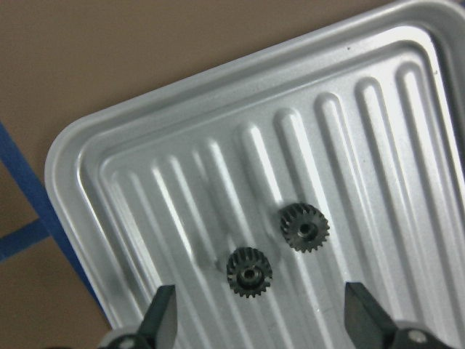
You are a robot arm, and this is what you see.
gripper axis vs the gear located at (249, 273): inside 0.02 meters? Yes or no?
Yes
